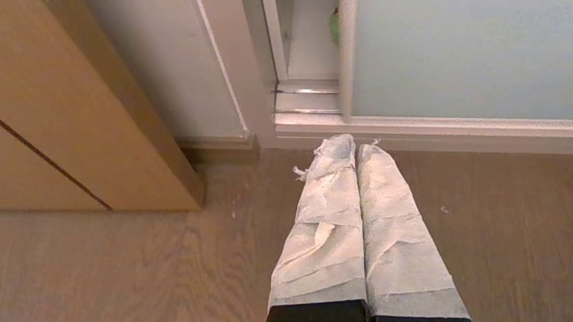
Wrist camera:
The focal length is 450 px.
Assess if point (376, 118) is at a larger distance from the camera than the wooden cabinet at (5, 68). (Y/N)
Y
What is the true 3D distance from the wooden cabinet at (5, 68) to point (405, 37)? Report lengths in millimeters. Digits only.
437
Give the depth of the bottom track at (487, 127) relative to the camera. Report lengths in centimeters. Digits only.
73.3
